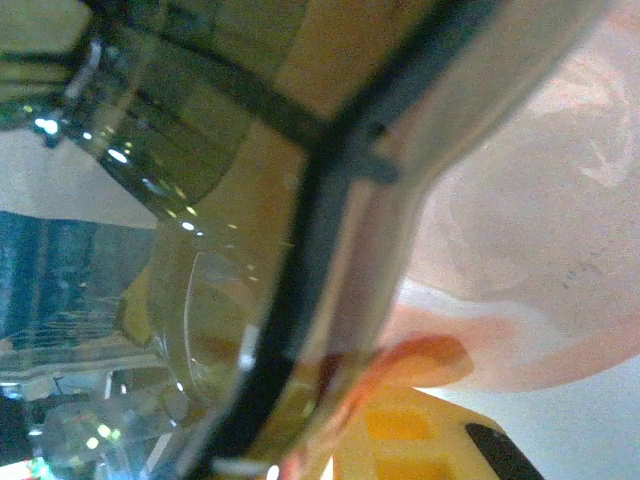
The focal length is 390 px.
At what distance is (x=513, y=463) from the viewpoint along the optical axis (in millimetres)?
54

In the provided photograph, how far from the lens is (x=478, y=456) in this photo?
55 millimetres

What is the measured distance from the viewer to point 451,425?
0.210 feet

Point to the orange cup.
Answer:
(520, 251)

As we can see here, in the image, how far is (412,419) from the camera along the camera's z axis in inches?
2.81
